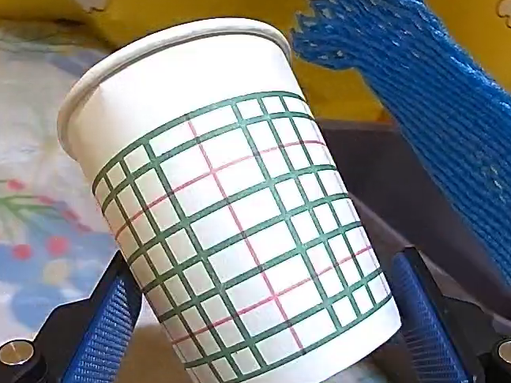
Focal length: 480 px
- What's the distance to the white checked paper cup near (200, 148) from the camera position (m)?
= 0.092
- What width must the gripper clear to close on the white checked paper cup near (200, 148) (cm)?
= 5.0
